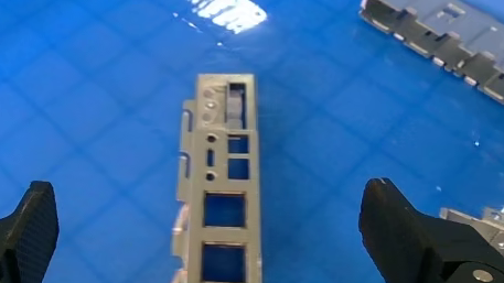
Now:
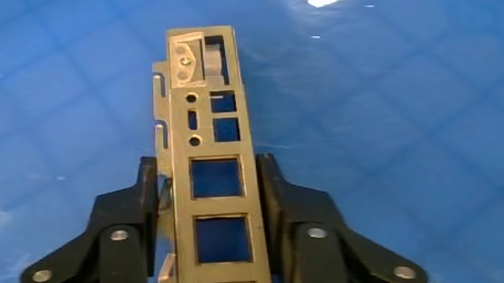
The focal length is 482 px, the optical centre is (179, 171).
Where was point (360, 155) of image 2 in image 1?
hidden
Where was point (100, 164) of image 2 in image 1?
hidden
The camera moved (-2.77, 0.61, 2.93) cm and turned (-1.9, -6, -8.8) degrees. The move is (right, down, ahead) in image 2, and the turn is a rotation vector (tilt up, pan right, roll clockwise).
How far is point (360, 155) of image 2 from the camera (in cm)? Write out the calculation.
Match in image 1: hidden, so can't triangulate
Estimated depth: about 18.7 cm
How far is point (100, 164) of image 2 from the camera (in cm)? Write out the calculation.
Match in image 1: hidden, so can't triangulate
Estimated depth: about 19.9 cm
